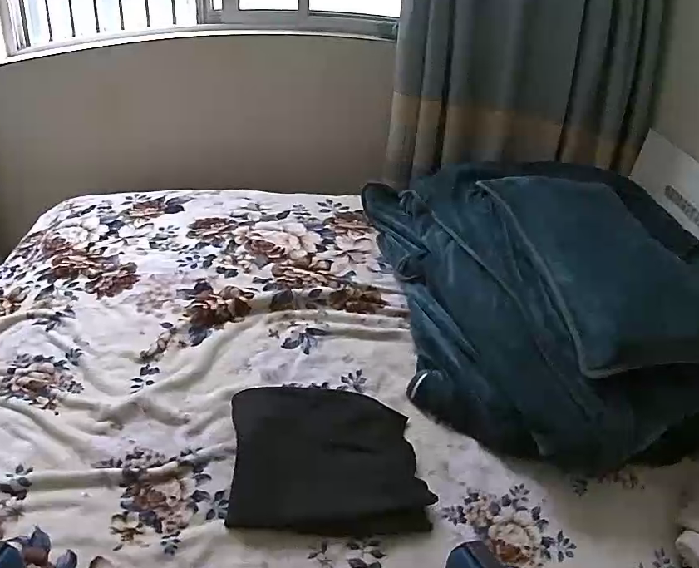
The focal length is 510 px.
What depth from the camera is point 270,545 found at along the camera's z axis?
63.2 cm

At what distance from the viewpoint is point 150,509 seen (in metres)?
0.636

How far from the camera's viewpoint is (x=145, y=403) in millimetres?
784

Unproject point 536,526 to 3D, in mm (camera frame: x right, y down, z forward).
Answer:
(324, 368, 726)

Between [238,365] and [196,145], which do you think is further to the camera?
[196,145]

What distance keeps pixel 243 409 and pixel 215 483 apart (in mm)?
137

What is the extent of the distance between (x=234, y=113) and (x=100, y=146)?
1.595 feet

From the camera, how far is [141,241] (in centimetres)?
122.8

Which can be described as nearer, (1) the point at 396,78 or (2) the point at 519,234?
(2) the point at 519,234

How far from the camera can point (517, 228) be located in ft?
3.584

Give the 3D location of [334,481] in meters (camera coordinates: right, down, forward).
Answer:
(-0.016, 0.286, 0.704)

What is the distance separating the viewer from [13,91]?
1420mm

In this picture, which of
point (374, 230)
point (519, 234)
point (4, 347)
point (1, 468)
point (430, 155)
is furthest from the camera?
point (430, 155)

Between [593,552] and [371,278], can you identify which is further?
[371,278]

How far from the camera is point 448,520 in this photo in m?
0.718

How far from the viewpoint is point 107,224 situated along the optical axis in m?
1.299

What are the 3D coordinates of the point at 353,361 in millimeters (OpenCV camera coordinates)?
(9, 146, 966)

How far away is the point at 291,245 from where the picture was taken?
126.2 centimetres

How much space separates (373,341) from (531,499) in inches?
17.10

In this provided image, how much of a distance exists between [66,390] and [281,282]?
51.5 centimetres

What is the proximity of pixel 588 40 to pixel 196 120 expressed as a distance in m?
1.313

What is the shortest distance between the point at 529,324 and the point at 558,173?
0.655 metres

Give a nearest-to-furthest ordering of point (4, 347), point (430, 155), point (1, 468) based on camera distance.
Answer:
1. point (1, 468)
2. point (4, 347)
3. point (430, 155)
